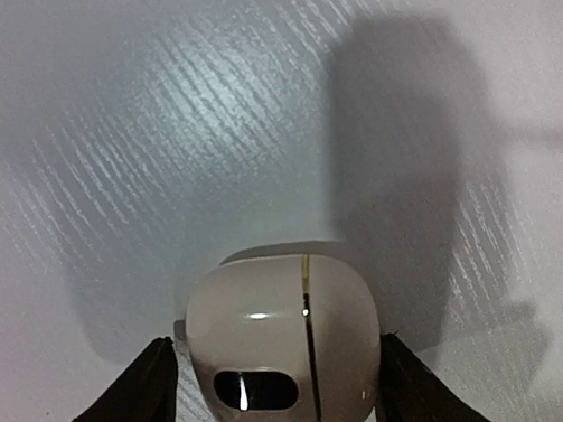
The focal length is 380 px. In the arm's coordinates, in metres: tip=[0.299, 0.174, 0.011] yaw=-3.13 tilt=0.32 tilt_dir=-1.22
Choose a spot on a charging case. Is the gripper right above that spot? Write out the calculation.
Charging case: pixel (283, 328)
Going straight down, the gripper lands at: (273, 356)
Offset right in the picture ~ 0.004 m
Offset up in the picture ~ 0.019 m
Picture right, in the arm's axes = (cos(yaw), sin(yaw)) = (cos(-3.13), sin(-3.13)) = (-1.000, -0.012)
Picture up, in the arm's axes = (-sin(yaw), cos(yaw)) = (0.012, -1.000)
Move = offset right * picture right + offset up * picture up = 0.004 * (-1.000, -0.012) + 0.019 * (0.012, -1.000) = (-0.004, -0.019) m
Goal = tip + move = (0.299, 0.174) + (-0.004, -0.019) = (0.295, 0.155) m
Length of the move = sqrt((-0.004)**2 + (-0.019)**2) = 0.019 m
Lined up (within 0.02 m)? 0.019 < 0.02, so yes
